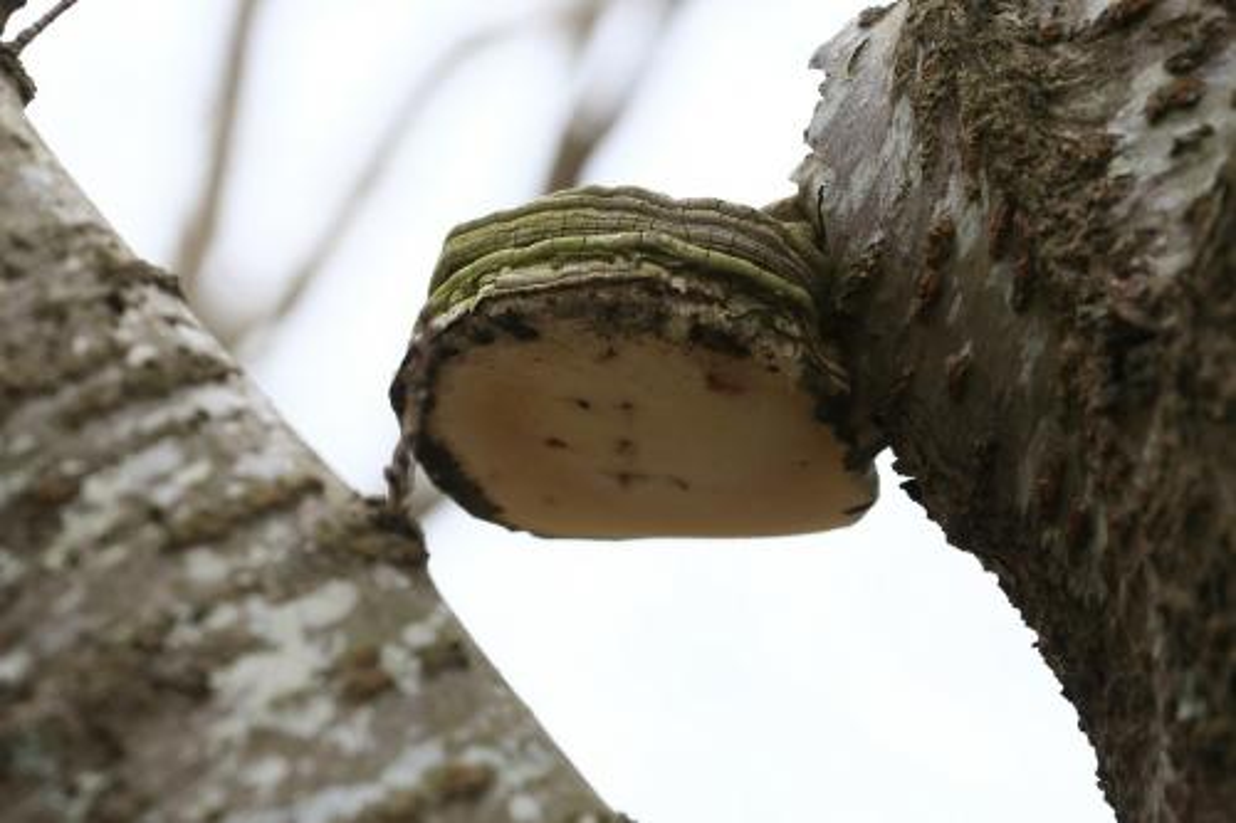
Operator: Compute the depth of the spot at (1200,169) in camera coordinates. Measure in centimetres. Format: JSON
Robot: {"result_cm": 50.0}
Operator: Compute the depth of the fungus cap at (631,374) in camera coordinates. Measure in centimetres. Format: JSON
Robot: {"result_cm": 62.5}
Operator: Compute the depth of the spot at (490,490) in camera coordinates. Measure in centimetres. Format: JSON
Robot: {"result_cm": 70.3}
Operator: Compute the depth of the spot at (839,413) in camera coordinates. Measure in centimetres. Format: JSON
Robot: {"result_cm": 62.1}
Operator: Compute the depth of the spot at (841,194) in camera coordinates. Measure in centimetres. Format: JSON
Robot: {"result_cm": 63.0}
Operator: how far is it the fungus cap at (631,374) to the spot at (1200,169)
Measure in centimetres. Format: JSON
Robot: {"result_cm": 17.9}
